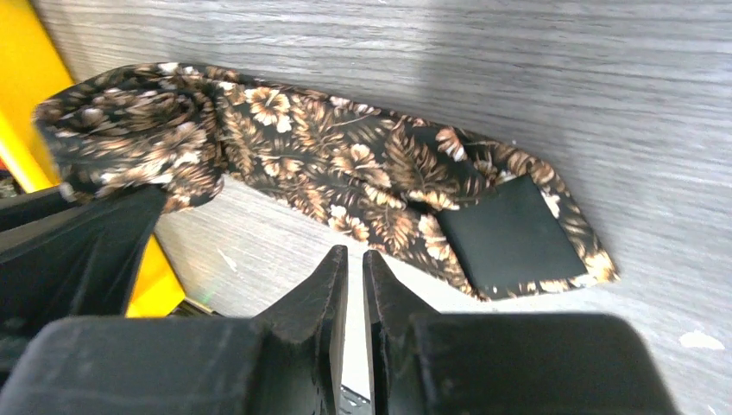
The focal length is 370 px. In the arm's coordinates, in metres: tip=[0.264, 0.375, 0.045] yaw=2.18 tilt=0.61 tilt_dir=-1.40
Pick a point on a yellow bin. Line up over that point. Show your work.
Yellow bin: pixel (34, 73)
Going straight down, the gripper lands at: (385, 222)
Gap right in the image: about -0.249 m
Gap up in the image: about 0.035 m
Image right, in the arm's axes = (cos(yaw), sin(yaw)) = (cos(2.18), sin(2.18)) = (-0.572, 0.820)
Image up, in the arm's axes = (-sin(yaw), cos(yaw)) = (-0.820, -0.572)
Move = gap right * image right + gap up * image up = -0.249 * (-0.572, 0.820) + 0.035 * (-0.820, -0.572) = (0.114, -0.224) m
Goal = tip + move = (0.264, 0.375) + (0.114, -0.224) = (0.378, 0.151) m
Distance to move = sqrt(0.114^2 + (-0.224)^2) = 0.251 m
Lined up already (within 0.02 m)? 0.251 >= 0.02, so no
